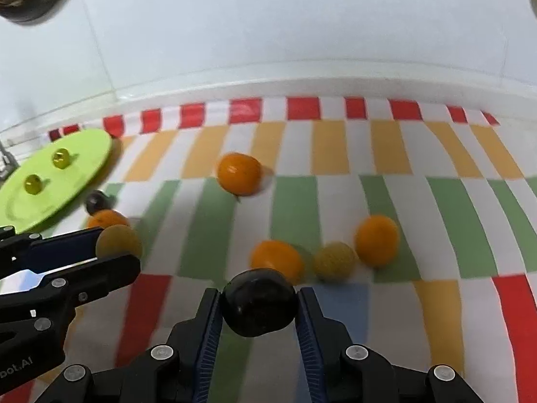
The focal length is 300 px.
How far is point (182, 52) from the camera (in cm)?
35.0
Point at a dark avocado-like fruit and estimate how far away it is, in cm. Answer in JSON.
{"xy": [260, 307], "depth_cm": 11.0}
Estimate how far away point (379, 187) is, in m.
0.25
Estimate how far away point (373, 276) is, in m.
0.19
